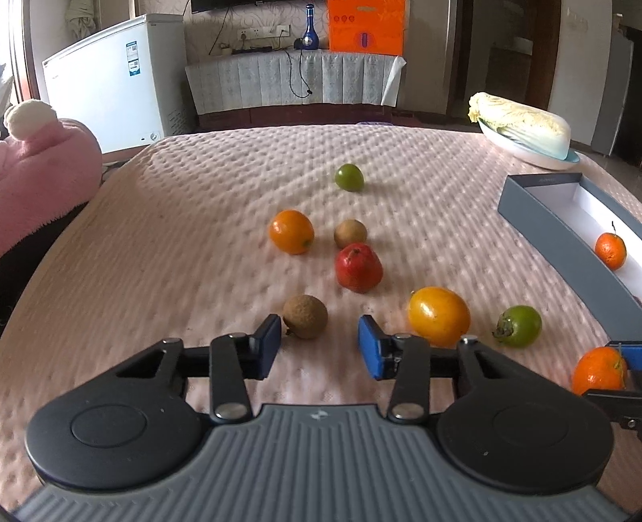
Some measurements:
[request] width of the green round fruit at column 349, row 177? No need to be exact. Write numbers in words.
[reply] Three centimetres.
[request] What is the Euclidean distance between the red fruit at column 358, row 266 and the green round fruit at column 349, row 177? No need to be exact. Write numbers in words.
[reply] Thirteen centimetres.
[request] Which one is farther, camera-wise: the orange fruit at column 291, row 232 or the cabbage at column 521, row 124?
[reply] The cabbage.
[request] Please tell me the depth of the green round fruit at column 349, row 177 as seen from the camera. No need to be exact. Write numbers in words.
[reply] Twenty-nine centimetres.
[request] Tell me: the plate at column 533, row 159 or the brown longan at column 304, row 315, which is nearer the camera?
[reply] The brown longan.
